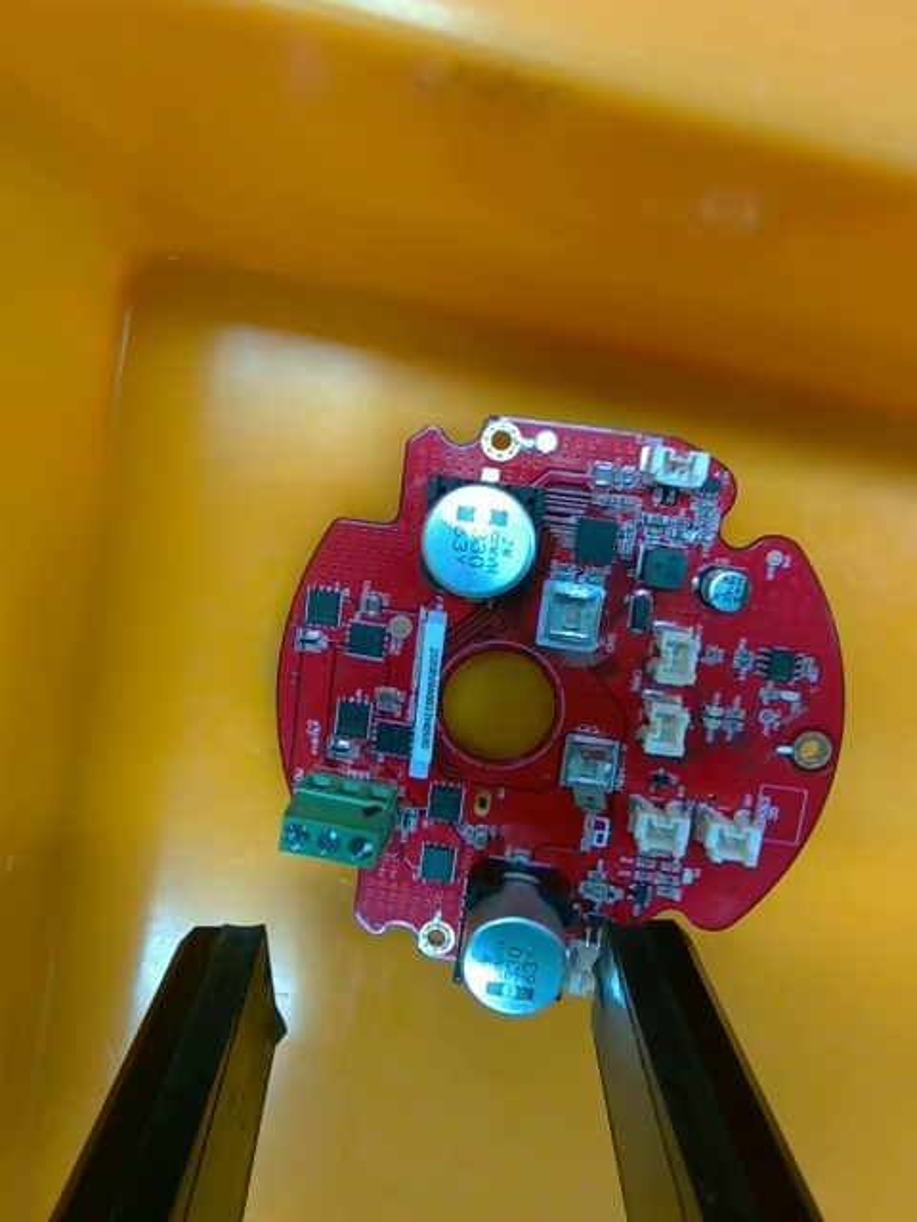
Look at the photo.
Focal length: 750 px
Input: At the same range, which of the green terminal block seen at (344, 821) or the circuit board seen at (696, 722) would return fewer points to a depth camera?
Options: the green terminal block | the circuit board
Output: the green terminal block
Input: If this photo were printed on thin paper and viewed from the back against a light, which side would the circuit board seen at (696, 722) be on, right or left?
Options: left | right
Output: left
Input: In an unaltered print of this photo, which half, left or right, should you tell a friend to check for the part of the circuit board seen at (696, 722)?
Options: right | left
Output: right
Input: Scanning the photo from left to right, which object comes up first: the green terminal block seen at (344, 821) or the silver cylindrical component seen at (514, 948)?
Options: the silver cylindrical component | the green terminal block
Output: the green terminal block
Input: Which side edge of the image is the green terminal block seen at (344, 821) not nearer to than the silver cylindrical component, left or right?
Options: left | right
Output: right
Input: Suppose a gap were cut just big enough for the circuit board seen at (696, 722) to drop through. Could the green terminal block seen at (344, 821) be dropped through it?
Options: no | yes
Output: yes
